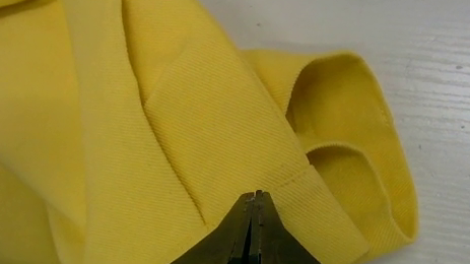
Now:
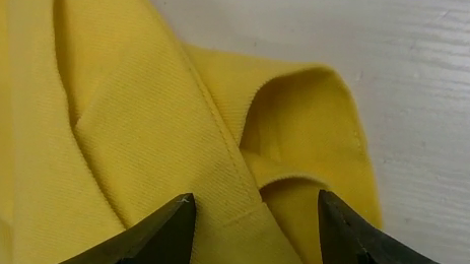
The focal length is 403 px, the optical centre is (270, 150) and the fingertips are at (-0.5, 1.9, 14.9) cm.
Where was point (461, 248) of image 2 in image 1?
[456, 235]
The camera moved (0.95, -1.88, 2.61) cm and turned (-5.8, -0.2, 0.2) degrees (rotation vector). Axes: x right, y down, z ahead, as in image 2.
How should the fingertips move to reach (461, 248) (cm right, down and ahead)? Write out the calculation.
Same point in image 1: (456, 235)
Lens distortion: small
Without the rotation = (456, 235) rotated by (5.8, 0.2, -0.2) degrees = (455, 193)
Disparity in y = 193 − 248 = -55 px
Pixels from centre = 193 − 150 = 43 px
Depth = (focal length × move down − pixels from centre × move ahead) ÷ disparity = (403 × (-1.88) − 43 × 2.61) ÷ (-55) = (-757.64 − 112.23) ÷ (-55) = -869.87 ÷ (-55) = 15.8 cm
Right of the camera = (x − centre x) × depth ÷ focal length = (461 − 270) × 15.8 ÷ 403 = 7.5 cm
Down from the camera = (y − centre y) × depth ÷ focal length = (248 − 150) × 15.8 ÷ 403 = 3.8 cm
From the fingertips = (right, down, depth) − fingertips = (7.5, 3.8, 15.8) − (-0.5, 1.9, 14.9) = (8.0, 1.9, 0.9) cm
Between the fingers? no
